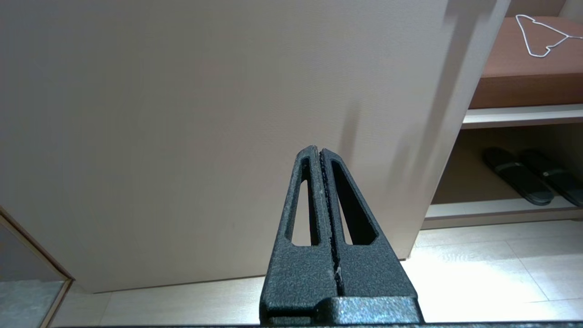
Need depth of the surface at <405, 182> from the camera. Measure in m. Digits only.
0.667
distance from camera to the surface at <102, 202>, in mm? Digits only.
618
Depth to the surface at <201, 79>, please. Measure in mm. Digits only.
467
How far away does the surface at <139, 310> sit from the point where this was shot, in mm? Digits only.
788
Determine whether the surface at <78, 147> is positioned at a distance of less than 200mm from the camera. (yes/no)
no
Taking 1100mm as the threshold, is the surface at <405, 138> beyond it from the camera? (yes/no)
no
